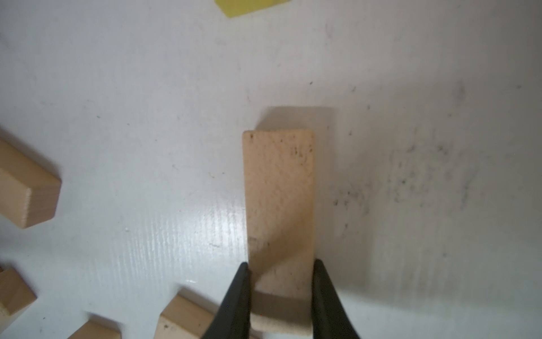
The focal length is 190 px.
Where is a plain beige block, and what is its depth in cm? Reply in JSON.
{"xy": [290, 244], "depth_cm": 7.9}
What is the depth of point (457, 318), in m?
0.092
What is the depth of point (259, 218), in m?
0.080
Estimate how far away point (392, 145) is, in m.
0.083
